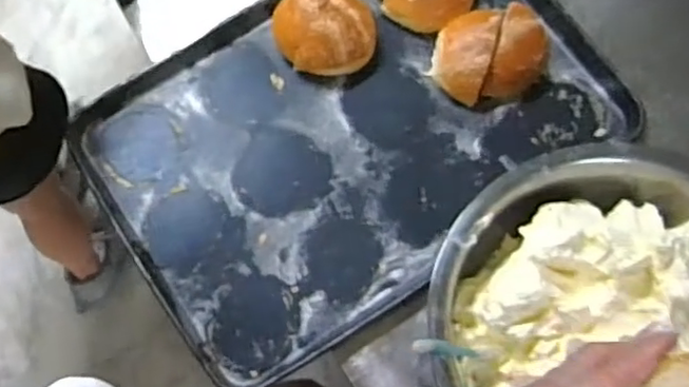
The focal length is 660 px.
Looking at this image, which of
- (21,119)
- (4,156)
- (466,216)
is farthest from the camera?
(4,156)

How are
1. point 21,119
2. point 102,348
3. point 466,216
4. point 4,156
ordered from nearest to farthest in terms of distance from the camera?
point 466,216 → point 21,119 → point 4,156 → point 102,348

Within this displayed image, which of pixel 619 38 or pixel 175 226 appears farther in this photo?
pixel 619 38

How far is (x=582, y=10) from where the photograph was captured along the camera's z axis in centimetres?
92.3

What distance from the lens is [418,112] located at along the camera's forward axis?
85.2cm

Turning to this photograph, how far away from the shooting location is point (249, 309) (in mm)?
761

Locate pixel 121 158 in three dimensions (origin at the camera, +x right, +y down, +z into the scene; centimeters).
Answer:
(-27.5, -4.2, 80.2)

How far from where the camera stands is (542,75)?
2.845 feet

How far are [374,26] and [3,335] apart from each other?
49.04 inches

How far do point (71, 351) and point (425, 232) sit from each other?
1078mm

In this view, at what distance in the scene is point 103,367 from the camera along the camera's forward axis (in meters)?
1.50

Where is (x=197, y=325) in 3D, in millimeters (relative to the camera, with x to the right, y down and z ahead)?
(-170, 153, 746)

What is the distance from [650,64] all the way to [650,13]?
67 millimetres

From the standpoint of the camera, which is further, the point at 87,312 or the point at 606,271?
the point at 87,312

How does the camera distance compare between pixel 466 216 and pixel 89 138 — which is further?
pixel 89 138

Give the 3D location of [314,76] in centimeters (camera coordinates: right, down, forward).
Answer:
(-3.9, -14.6, 85.2)

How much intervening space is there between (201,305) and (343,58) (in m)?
0.34

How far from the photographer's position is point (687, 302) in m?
0.69

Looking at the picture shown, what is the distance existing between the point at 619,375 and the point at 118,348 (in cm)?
132.5

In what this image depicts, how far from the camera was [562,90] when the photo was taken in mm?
868

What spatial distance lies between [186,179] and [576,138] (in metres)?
0.49

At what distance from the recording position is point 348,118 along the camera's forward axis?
33.21 inches

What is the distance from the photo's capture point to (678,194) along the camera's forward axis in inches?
30.33
